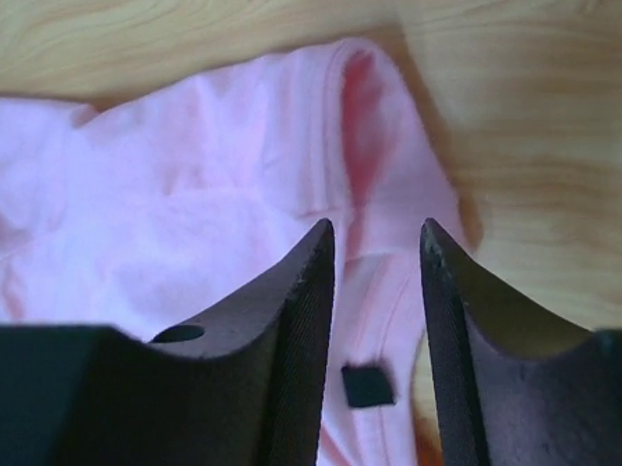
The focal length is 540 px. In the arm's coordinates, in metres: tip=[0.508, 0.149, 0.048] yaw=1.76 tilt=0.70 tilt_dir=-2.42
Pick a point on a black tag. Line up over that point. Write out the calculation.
Black tag: pixel (367, 388)
Where the gripper would land: (400, 212)
Offset right in the image ≈ -0.012 m
Offset up in the image ≈ -0.069 m
Image right, in the arm's axes = (cos(yaw), sin(yaw)) = (cos(1.76), sin(1.76)) = (-0.188, 0.982)
Image up, in the arm's axes = (-sin(yaw), cos(yaw)) = (-0.982, -0.188)
Move = offset right × image right + offset up × image up = -0.012 × (-0.188, 0.982) + (-0.069) × (-0.982, -0.188) = (0.070, 0.001) m
New position = tip + move = (0.508, 0.149) + (0.070, 0.001) = (0.578, 0.150) m
Distance to move = √(0.070² + 0.001²) = 0.070 m
Lined up to begin with (within 0.02 m)? 0.070 ≥ 0.02, so no
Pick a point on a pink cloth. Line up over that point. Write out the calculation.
Pink cloth: pixel (85, 216)
Where the gripper would land: (400, 212)
Offset right in the image ≈ -0.141 m
Offset up in the image ≈ -0.024 m
Image right, in the arm's axes = (cos(yaw), sin(yaw)) = (cos(1.76), sin(1.76)) = (-0.188, 0.982)
Image up, in the arm's axes = (-sin(yaw), cos(yaw)) = (-0.982, -0.188)
Move = offset right × image right + offset up × image up = -0.141 × (-0.188, 0.982) + (-0.024) × (-0.982, -0.188) = (0.050, -0.134) m
New position = tip + move = (0.508, 0.149) + (0.050, -0.134) = (0.558, 0.015) m
Distance to move = √(0.050² + (-0.134)²) = 0.143 m
Lined up to begin with (within 0.02 m)? 0.143 ≥ 0.02, so no
